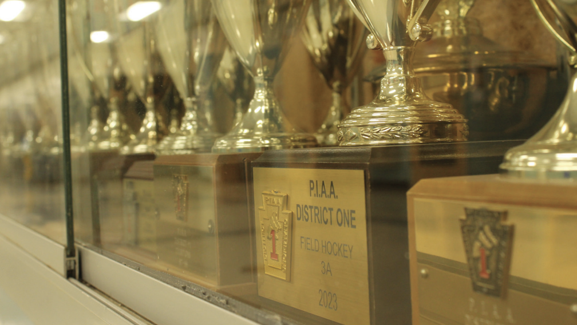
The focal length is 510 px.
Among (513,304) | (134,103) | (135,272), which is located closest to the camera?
(513,304)

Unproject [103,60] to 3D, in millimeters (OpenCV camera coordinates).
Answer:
(-336, -185, 932)

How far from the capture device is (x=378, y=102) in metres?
0.44

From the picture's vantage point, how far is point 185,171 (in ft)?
1.98

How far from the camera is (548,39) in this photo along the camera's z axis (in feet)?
1.78

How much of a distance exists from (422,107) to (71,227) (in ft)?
2.26

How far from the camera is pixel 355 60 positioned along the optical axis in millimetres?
690

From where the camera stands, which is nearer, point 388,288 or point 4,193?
point 388,288

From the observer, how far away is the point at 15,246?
1.15m

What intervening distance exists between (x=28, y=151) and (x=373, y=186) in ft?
4.77

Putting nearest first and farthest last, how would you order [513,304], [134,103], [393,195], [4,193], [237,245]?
[513,304], [393,195], [237,245], [134,103], [4,193]

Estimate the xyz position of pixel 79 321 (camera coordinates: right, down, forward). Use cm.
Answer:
(-29, 22, 71)

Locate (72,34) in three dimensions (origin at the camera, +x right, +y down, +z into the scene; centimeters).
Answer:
(-40, -24, 94)

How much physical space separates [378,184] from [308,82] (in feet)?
1.29

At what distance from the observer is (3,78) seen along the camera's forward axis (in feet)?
5.45

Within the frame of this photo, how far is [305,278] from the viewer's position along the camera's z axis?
1.39 feet

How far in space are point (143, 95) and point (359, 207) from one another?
521mm

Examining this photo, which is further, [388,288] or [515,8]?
[515,8]

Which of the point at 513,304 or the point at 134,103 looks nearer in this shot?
the point at 513,304

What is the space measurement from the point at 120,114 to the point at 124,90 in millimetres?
59

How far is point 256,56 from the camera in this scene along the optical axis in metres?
0.63

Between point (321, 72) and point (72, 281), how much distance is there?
1.67 feet

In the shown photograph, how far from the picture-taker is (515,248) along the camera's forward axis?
26 cm
